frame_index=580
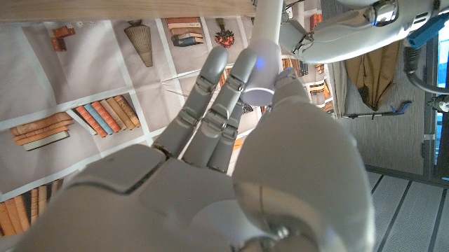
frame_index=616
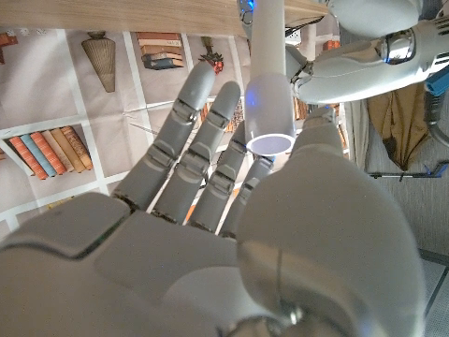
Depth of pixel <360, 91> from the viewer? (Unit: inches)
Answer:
7.8 inches.
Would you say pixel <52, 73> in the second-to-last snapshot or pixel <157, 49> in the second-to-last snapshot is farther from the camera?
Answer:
Pixel <157, 49> in the second-to-last snapshot.
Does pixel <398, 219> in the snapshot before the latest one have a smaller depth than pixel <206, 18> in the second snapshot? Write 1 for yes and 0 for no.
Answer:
0
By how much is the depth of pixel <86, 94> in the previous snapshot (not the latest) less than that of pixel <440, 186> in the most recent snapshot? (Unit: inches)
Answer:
42.8 inches.
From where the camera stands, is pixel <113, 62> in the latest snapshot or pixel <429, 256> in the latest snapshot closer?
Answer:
Pixel <113, 62> in the latest snapshot.
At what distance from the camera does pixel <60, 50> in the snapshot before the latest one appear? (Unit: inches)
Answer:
16.4 inches.
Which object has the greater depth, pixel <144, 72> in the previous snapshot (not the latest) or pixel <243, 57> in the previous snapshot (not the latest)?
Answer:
Pixel <144, 72> in the previous snapshot (not the latest).
